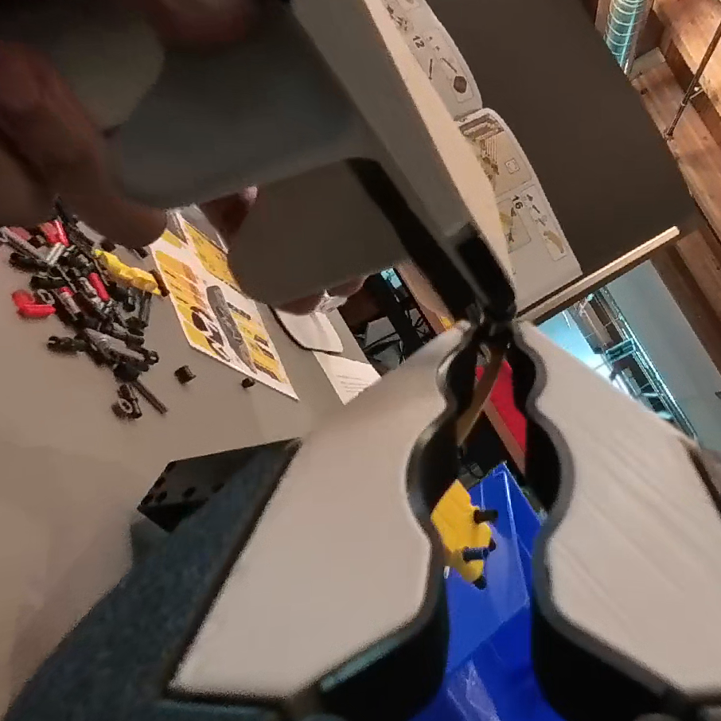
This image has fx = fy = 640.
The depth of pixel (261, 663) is 69mm.
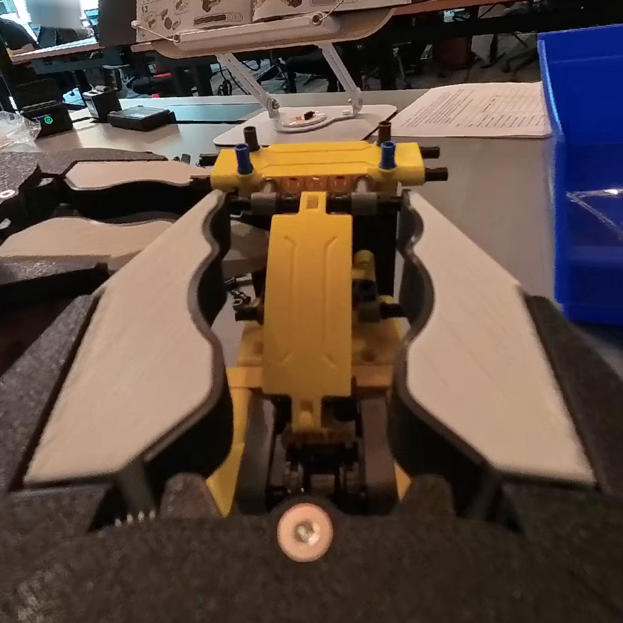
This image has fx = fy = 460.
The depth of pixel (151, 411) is 74mm.
